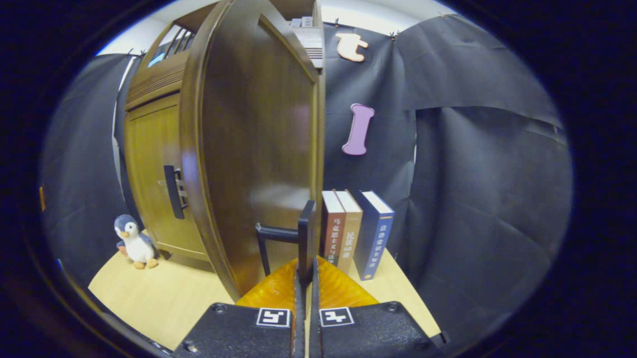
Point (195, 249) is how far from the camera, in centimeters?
37.0 cm

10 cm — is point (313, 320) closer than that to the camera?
yes

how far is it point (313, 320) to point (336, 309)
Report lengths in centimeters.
1.3 cm

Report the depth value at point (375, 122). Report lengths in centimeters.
88.4 cm

